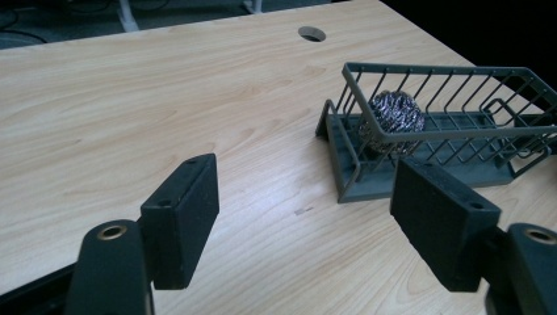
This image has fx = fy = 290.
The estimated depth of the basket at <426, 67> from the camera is 29 cm.
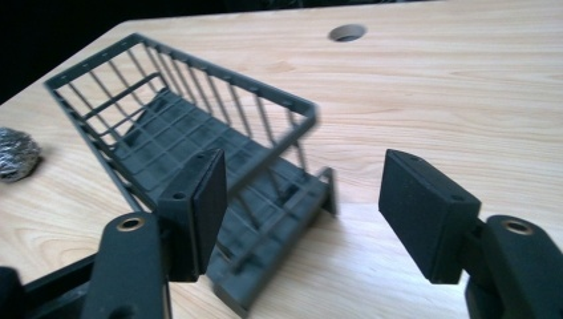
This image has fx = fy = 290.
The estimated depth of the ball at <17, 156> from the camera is 32 cm.
